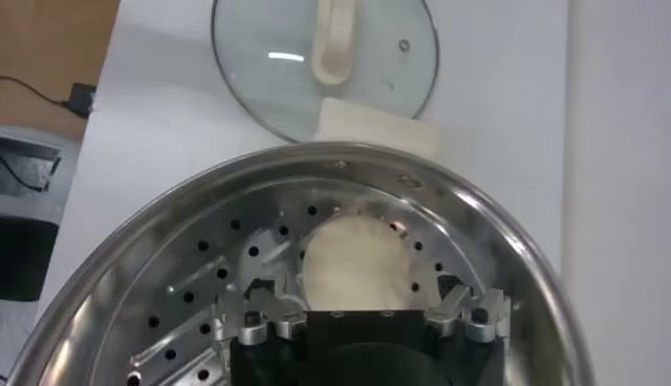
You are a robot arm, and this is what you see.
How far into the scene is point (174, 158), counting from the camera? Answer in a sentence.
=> It's about 37.7 cm away.
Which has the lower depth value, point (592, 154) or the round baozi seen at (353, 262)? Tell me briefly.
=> Going with the round baozi seen at (353, 262).
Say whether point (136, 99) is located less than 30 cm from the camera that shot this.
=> No.
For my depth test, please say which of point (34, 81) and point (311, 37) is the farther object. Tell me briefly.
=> Point (34, 81).
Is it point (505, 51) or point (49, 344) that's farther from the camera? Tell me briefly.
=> Point (505, 51), by depth.
